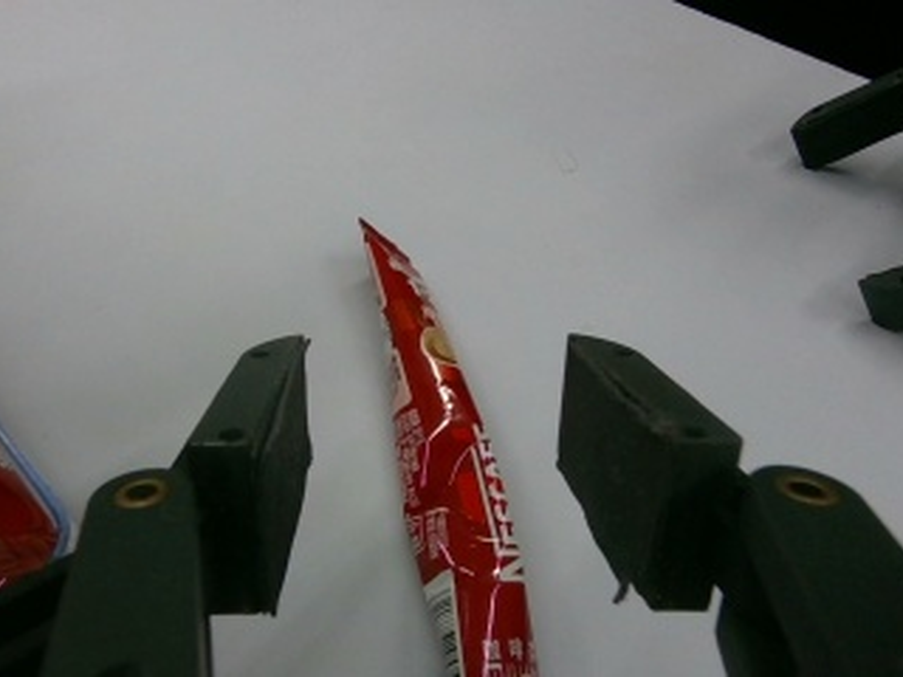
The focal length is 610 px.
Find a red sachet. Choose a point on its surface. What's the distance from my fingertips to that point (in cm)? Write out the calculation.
Where the fingertips would meet: at (445, 373), depth ≈ 11.2 cm
Red sachet: at (458, 509), depth ≈ 13.7 cm
Ahead = object depth - fingertip depth = 13.7 - 11.2 = 2.5 cm
Right of the fingertips ≈ 0.5 cm
Down from the fingertips ≈ 3.2 cm
Distance = sqrt(ahead^2 + right^2 + down^2) = sqrt(2.5^2 + 0.5^2 + 3.2^2) = 4.1 cm
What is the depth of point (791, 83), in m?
0.310
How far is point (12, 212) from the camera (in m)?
0.208
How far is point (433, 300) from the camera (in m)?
0.195
